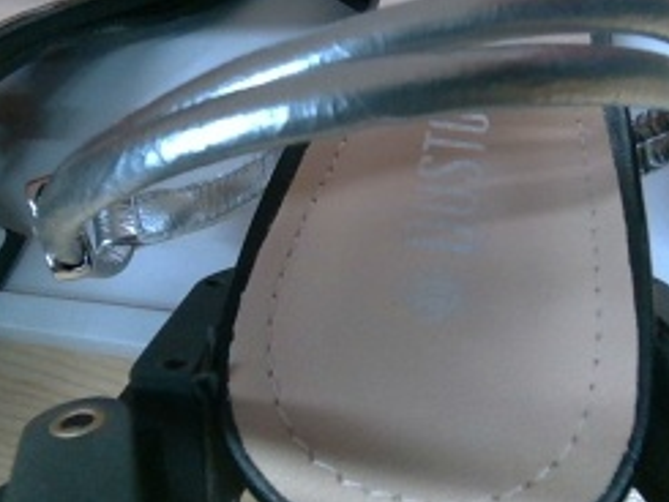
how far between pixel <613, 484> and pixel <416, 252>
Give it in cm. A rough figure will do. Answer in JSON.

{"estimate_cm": 3}

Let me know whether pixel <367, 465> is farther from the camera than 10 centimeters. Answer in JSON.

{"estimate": false}

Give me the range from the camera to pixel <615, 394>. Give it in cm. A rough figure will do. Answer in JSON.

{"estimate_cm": 6}

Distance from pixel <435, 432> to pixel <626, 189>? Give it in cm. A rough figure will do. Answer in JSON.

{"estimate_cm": 4}

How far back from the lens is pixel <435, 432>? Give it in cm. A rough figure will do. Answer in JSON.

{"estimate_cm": 6}

